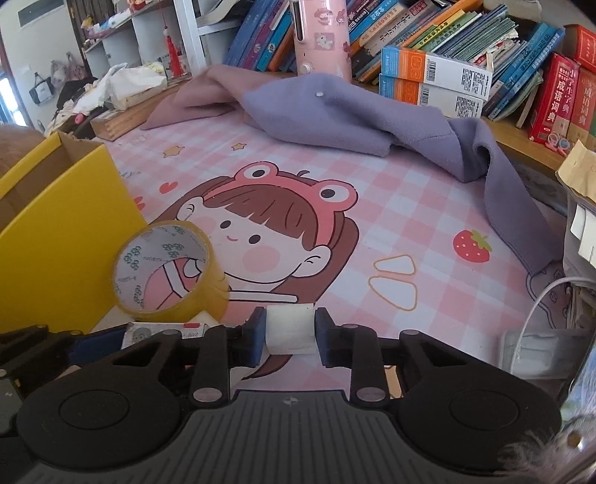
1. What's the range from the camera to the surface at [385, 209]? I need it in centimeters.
~24.5 centimeters
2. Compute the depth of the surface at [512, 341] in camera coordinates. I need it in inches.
~5.3 inches
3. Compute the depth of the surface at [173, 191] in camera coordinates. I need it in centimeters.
~30.8 centimeters
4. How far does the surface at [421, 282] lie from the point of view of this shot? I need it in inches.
~7.5 inches
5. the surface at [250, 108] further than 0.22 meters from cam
yep
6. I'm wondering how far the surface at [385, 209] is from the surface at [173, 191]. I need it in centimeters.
~23.8 centimeters
